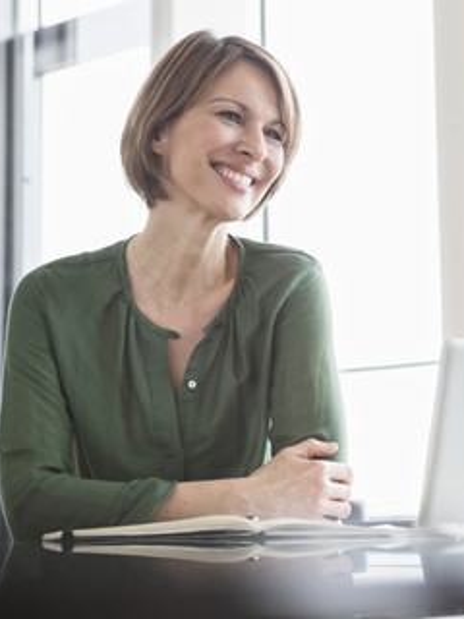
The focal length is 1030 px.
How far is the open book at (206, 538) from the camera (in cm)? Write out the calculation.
Edge pixels: (42, 538), (417, 536)
Physical span ≈ 34.8 cm
Span in pixels = √((417 - 42)² + (538 - 536)²) = 375 px
Depth = focal length · physical span / span in pixels = 1030 · 34.8 / 375 = 95.6 cm
